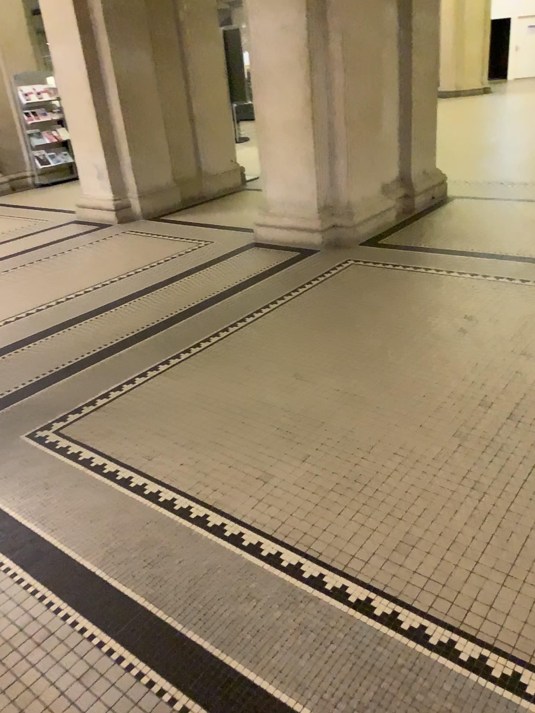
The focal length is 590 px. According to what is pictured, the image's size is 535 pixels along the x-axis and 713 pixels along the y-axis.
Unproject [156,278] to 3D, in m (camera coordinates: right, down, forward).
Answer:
(-0.83, -0.53, 4.45)

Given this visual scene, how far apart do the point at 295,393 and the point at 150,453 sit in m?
0.72

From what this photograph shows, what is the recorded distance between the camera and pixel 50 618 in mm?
1688

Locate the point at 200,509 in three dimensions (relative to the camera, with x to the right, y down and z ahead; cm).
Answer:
(-23, 56, 205)

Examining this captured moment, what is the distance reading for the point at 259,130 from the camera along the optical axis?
4840mm

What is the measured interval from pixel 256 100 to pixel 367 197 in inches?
47.3

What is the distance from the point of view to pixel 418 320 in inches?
130

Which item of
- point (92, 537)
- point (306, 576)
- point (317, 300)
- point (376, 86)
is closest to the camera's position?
point (306, 576)

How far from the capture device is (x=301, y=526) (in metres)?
1.92

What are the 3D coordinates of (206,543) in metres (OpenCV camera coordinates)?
(-0.19, 0.62, 1.90)

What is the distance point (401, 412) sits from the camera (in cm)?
248

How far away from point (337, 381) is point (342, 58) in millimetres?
2906

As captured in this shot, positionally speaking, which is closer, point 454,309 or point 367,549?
point 367,549

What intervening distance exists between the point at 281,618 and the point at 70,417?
1492 millimetres

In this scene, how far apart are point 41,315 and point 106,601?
266 centimetres

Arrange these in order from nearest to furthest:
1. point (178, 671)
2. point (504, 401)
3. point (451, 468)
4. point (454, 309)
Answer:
point (178, 671)
point (451, 468)
point (504, 401)
point (454, 309)

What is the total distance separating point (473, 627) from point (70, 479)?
1.51 metres

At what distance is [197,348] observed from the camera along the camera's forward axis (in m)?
3.26

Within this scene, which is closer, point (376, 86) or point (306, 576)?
point (306, 576)

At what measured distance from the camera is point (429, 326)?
127 inches

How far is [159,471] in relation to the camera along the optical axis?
7.45 feet

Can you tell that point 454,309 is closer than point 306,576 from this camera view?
No

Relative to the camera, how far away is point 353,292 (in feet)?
12.5
